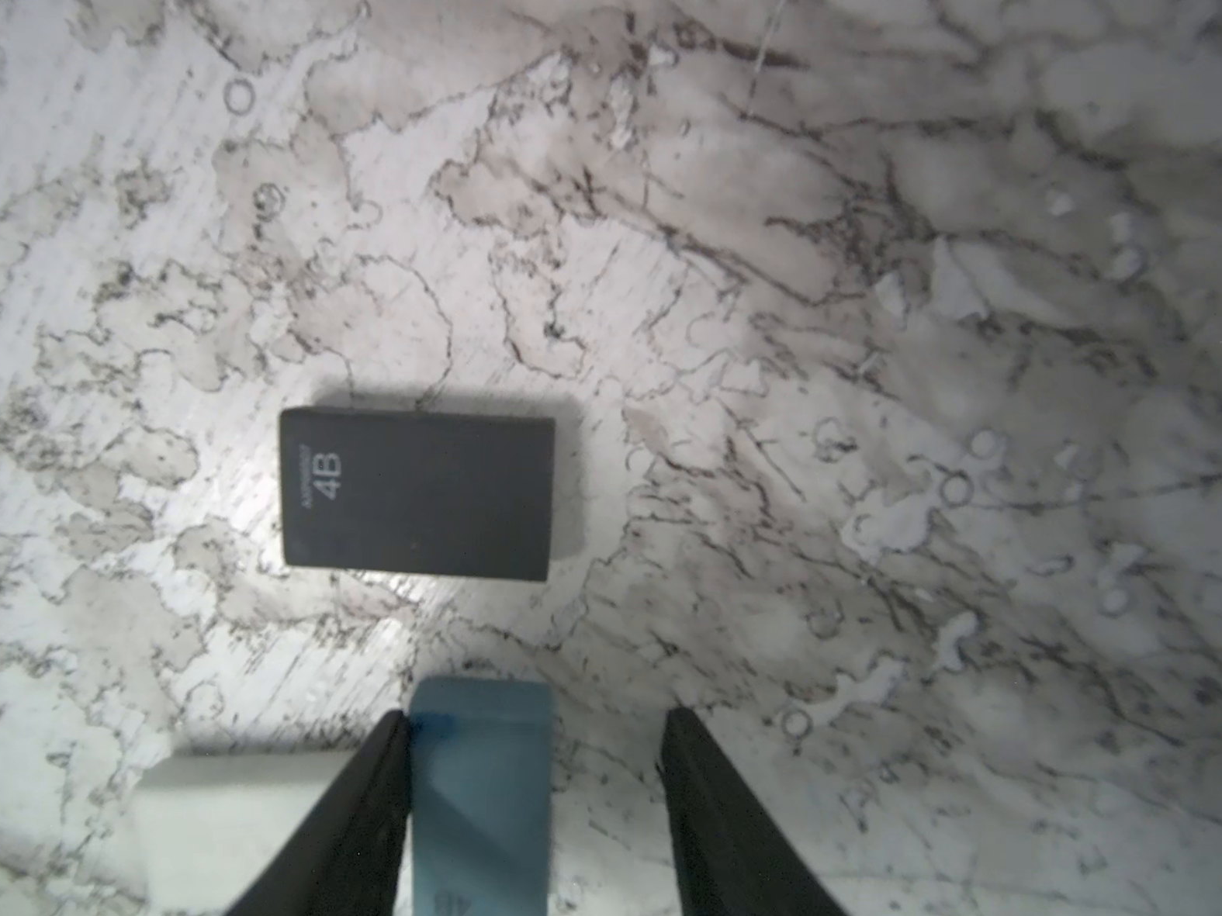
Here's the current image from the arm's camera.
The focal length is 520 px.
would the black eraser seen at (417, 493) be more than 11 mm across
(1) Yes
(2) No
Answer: 1
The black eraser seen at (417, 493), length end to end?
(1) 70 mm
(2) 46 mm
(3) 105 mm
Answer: 2
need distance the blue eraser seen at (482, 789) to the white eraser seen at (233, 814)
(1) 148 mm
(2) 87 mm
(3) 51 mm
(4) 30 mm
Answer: 3
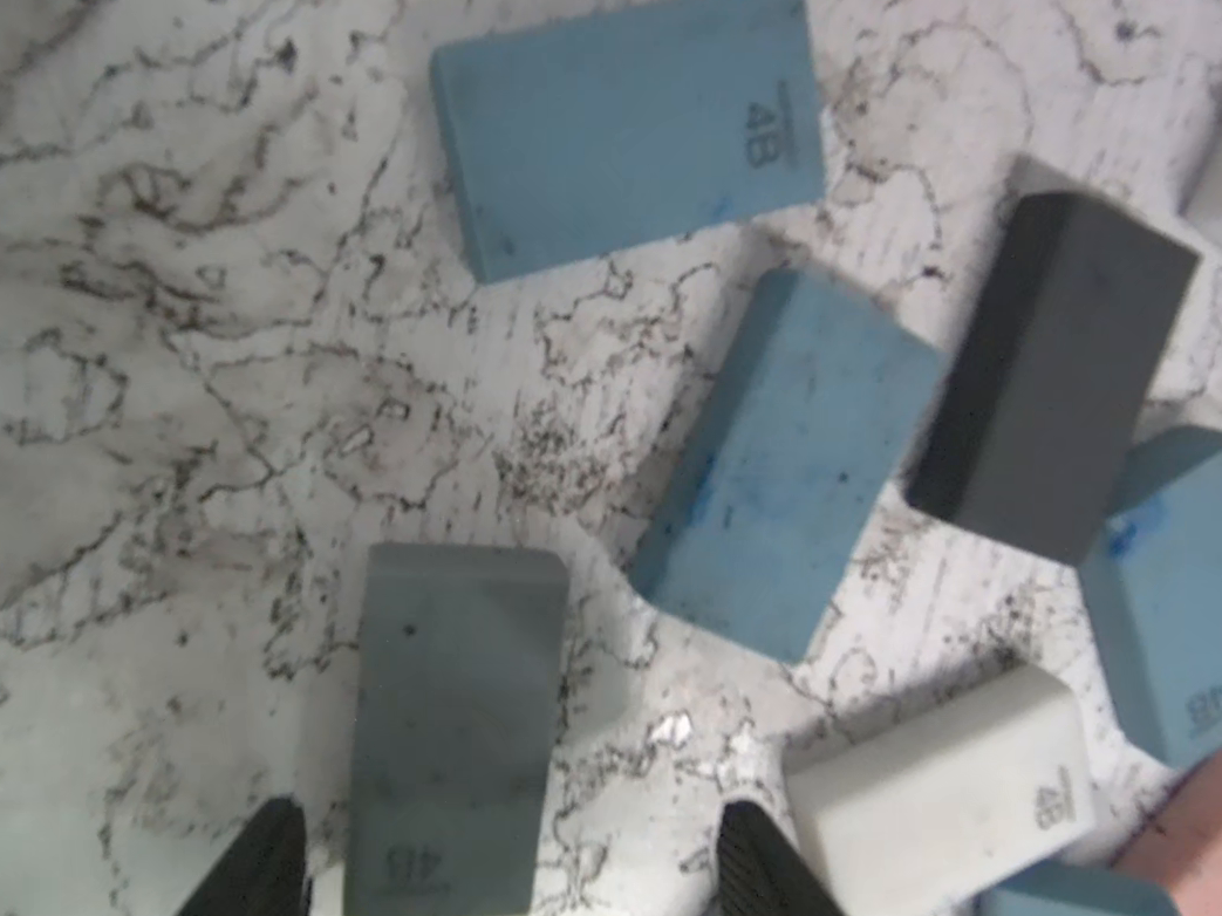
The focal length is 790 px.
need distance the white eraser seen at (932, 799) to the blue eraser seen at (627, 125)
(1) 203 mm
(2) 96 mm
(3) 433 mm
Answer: 2
